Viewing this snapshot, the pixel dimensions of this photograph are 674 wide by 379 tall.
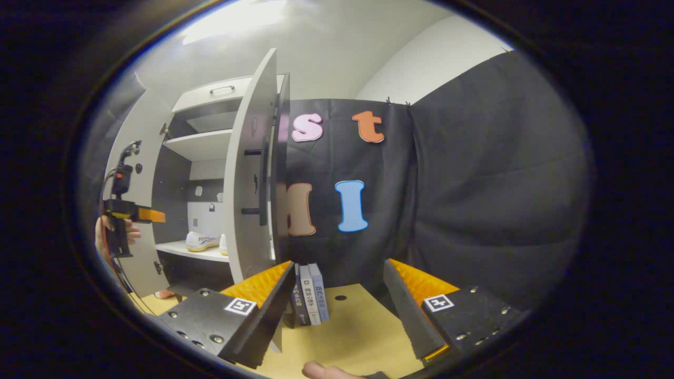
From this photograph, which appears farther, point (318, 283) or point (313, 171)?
point (313, 171)

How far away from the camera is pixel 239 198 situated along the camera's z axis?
20.9 centimetres

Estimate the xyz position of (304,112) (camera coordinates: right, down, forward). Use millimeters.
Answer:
(-228, -628, 1024)

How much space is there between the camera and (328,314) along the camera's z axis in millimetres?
537

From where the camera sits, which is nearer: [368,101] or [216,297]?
[216,297]

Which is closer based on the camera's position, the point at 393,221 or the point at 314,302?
the point at 314,302

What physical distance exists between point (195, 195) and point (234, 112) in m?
0.482

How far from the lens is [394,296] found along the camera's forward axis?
4.11 inches

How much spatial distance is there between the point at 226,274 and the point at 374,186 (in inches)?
38.14

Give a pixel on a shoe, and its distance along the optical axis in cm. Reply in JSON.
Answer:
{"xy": [201, 241], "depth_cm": 39.6}

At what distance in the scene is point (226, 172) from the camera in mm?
187

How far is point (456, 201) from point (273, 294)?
0.900m

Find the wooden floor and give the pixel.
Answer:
(358, 326)

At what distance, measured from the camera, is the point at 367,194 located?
98.2 cm

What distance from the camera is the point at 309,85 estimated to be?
193.8cm

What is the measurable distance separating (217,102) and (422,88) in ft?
4.680

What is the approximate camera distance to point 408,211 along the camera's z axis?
98.6cm

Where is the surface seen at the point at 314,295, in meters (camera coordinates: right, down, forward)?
(-0.081, 0.403, 0.485)

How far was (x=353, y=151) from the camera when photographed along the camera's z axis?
101.4cm
